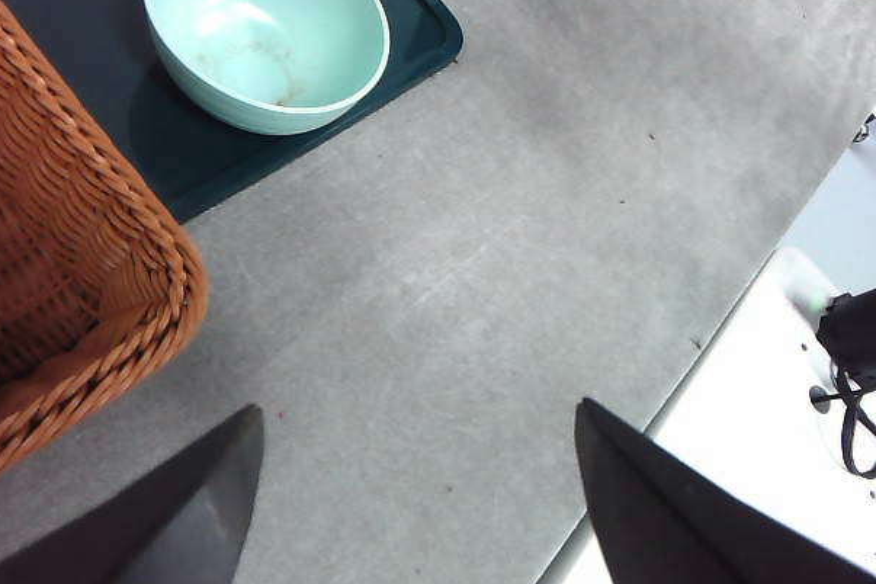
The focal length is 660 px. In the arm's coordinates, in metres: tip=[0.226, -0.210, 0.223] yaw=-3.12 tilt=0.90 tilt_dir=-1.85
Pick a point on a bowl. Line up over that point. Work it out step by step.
Bowl: pixel (270, 28)
Where the gripper would land: (262, 534)
Offset right in the picture ≈ -0.028 m
Offset up in the picture ≈ 0.275 m
Picture right, in the arm's axes = (cos(yaw), sin(yaw)) = (cos(-3.12), sin(-3.12)) = (-1.000, -0.022)
Picture up, in the arm's axes = (-sin(yaw), cos(yaw)) = (0.022, -1.000)
Move = offset right × picture right + offset up × picture up = -0.028 × (-1.000, -0.022) + 0.275 × (0.022, -1.000) = (0.034, -0.274) m
New position = tip + move = (0.226, -0.210) + (0.034, -0.274) = (0.260, -0.484) m
Length of the move = √(0.034² + (-0.274)²) = 0.276 m
Lined up before the move (within 0.02 m)? 0.276 ≥ 0.02, so no
